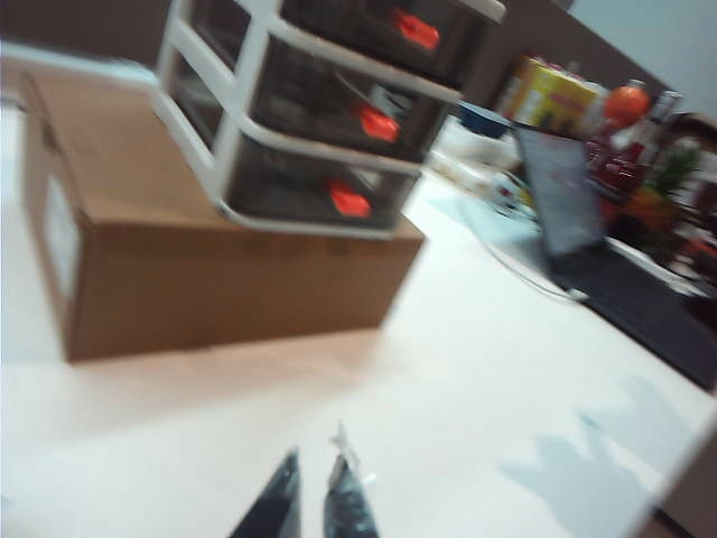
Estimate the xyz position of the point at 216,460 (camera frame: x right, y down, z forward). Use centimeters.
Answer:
(-7.9, 9.9, 26.6)

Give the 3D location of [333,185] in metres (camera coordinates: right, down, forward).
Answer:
(-0.021, -0.052, 0.313)

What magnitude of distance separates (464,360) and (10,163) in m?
0.398

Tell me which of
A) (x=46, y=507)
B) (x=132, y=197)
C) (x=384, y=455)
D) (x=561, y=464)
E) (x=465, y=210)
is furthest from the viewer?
(x=465, y=210)

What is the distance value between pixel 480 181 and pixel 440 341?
516 millimetres

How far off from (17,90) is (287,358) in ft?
1.279

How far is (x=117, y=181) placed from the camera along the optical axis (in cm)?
26.6

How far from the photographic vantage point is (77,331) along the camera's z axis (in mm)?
271

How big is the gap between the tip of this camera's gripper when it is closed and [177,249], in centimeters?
21.0

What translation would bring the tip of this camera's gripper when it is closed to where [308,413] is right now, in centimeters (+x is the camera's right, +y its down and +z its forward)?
(-2.8, 5.2, 22.4)

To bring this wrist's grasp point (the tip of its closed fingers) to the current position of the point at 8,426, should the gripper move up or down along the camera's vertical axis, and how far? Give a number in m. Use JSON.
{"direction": "down", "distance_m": 0.034}

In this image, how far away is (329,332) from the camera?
39.6 centimetres

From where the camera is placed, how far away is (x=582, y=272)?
2.454 ft

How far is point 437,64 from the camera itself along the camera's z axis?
304 mm

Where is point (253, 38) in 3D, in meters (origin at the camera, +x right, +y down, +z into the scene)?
(-0.055, -0.111, 0.246)

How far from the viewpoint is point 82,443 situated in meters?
0.243

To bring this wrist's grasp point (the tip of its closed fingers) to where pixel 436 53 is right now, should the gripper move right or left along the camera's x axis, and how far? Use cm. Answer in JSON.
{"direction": "right", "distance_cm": 4.9}

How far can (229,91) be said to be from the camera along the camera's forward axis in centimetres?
26.9

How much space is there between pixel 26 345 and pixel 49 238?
0.064m

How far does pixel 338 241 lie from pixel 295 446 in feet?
0.435

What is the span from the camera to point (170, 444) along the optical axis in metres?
0.262

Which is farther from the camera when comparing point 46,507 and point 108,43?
point 108,43

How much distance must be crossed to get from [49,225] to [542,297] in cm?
54.0

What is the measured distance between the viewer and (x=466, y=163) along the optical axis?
938 mm

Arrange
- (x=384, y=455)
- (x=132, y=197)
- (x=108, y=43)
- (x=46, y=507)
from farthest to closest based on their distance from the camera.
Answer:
(x=108, y=43), (x=384, y=455), (x=132, y=197), (x=46, y=507)

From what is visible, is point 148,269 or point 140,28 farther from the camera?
point 140,28
